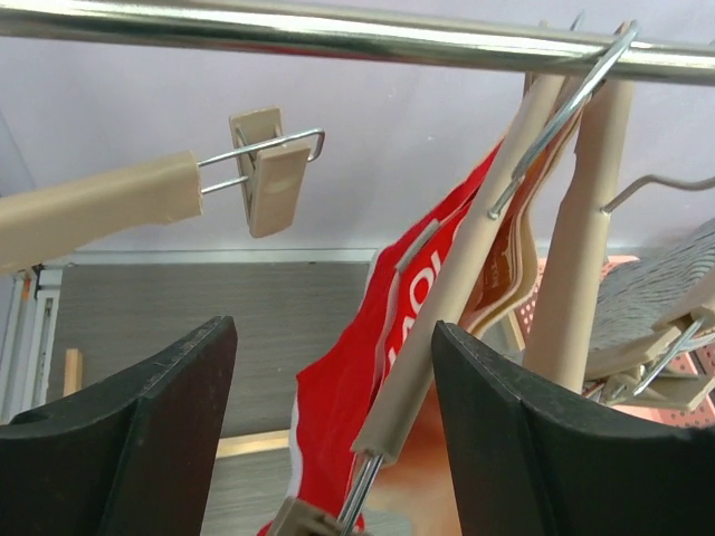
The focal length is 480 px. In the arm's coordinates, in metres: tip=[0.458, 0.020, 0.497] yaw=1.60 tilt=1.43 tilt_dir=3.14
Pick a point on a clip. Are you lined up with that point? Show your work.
Clip: pixel (270, 166)
Spot straight below the gripper: (244, 504)
Offset right in the image ≈ -0.023 m (measured in the arm's xy plane; from this camera angle, the point appears right of the landing spot)
Offset up in the image ≈ 0.061 m
Image right, in the arm's axes = (cos(yaw), sin(yaw)) = (cos(1.60), sin(1.60)) = (-0.029, 1.000)
Image up, in the arm's axes = (-sin(yaw), cos(yaw)) = (-1.000, -0.029)
Move = offset right * image right + offset up * image up = -0.023 * (-0.029, 1.000) + 0.061 * (-1.000, -0.029) = (-0.060, -0.025) m
New position = tip + move = (0.458, 0.020) + (-0.060, -0.025) = (0.398, -0.005) m
Distance to move = sqrt((-0.060)^2 + (-0.025)^2) = 0.065 m
Lined up (within 0.02 m)? 0.065 >= 0.02, so no
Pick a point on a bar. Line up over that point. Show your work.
Bar: pixel (221, 25)
Spot straight below the gripper: (244, 504)
Offset right in the image ≈ -0.037 m
Offset up in the image ≈ 0.027 m
Image right, in the arm's axes = (cos(yaw), sin(yaw)) = (cos(1.60), sin(1.60)) = (-0.029, 1.000)
Image up, in the arm's axes = (-sin(yaw), cos(yaw)) = (-1.000, -0.029)
Move = offset right * image right + offset up * image up = -0.037 * (-0.029, 1.000) + 0.027 * (-1.000, -0.029) = (-0.026, -0.038) m
New position = tip + move = (0.458, 0.020) + (-0.026, -0.038) = (0.432, -0.018) m
Distance to move = sqrt((-0.026)^2 + (-0.038)^2) = 0.046 m
Lined up before moving (within 0.02 m)? 0.046 >= 0.02, so no
